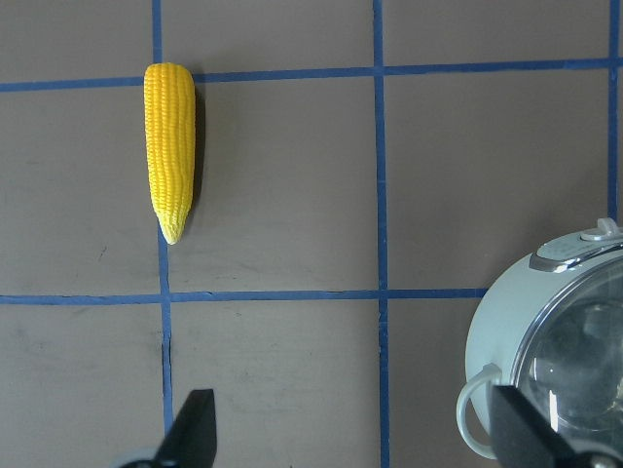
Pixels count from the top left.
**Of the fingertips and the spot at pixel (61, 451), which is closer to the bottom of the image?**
The spot at pixel (61, 451).

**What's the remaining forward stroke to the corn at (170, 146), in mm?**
Approx. 304 millimeters.

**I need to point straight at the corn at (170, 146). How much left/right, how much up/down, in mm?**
156 millimeters to the left / 115 millimeters up.

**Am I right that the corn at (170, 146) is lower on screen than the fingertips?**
No.

